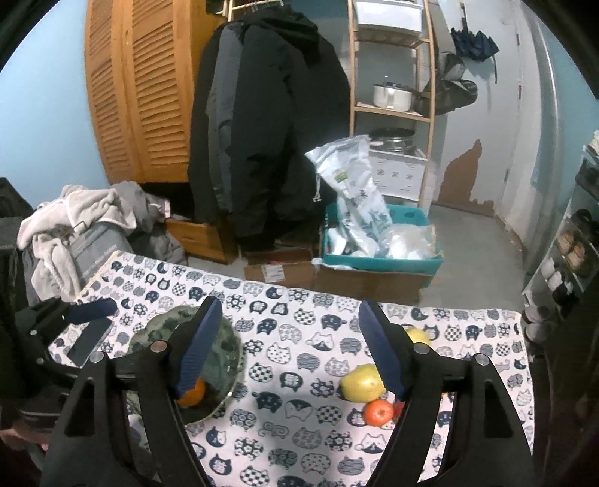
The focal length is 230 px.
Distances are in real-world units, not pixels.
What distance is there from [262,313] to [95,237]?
581mm

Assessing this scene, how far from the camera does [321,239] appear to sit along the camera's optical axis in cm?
70.3

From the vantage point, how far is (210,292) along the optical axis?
0.485 meters

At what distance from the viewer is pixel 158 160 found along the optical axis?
0.824 metres

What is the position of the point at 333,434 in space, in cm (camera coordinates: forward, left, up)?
(25.8, -6.7, -29.4)

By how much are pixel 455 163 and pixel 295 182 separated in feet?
4.488

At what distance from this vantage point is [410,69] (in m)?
0.707

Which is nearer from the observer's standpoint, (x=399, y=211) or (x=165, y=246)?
(x=399, y=211)

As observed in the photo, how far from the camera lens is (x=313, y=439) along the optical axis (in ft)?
0.826

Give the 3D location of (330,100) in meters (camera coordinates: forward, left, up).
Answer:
(0.660, -0.135, 0.473)

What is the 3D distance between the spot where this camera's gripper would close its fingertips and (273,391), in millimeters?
271

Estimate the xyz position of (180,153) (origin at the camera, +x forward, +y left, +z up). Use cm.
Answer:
(77.7, 42.1, 34.2)

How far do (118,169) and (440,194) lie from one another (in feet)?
6.972

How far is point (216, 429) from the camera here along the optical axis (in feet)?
0.834

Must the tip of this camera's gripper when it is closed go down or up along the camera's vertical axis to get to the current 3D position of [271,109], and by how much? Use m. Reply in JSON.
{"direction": "up", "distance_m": 0.398}

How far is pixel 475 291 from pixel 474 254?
327 mm

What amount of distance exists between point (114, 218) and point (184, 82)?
0.511 metres

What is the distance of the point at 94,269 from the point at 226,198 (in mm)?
502

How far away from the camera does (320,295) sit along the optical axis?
45.8 cm

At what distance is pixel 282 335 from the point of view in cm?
39.1

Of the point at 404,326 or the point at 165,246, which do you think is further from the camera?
the point at 165,246

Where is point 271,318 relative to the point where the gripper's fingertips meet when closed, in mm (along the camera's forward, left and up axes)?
(288, 34, -106)

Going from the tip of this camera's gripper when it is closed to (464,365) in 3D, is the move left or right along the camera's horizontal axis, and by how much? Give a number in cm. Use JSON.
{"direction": "right", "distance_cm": 7.0}

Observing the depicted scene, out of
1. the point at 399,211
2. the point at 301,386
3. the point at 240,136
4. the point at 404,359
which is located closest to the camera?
the point at 404,359

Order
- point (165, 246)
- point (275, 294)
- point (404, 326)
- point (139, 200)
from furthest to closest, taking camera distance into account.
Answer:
1. point (165, 246)
2. point (139, 200)
3. point (275, 294)
4. point (404, 326)

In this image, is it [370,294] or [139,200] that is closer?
[370,294]

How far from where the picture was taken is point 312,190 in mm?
684
